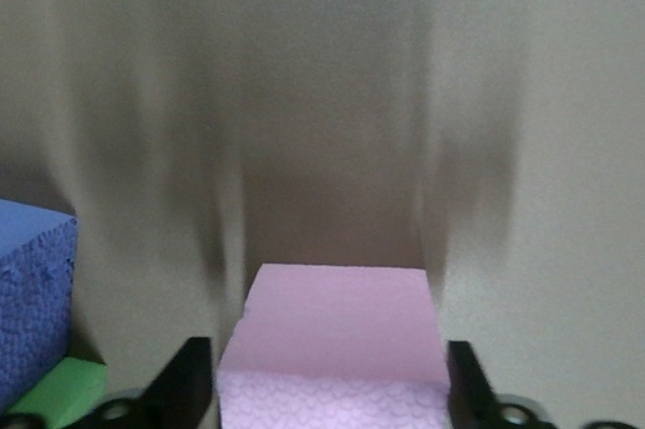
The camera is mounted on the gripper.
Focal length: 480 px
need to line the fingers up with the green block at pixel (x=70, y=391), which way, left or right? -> Left
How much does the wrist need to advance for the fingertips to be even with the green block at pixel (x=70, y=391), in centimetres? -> 0.8 cm
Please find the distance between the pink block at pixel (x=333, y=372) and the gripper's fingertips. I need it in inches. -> 2.0 in
